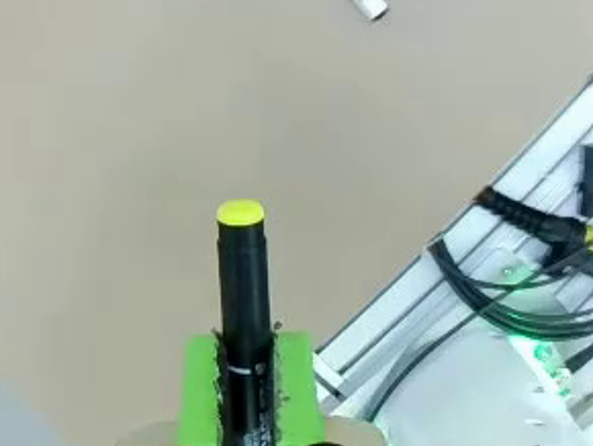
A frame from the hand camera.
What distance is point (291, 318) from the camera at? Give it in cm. 45.4 cm, roughly.
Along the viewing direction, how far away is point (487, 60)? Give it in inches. Looks like 16.3 in.
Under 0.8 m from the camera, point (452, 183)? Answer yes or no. yes
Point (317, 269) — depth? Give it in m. 0.446 m from the camera.
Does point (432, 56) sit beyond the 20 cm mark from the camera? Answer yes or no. yes
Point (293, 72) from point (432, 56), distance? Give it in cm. ~8.1 cm
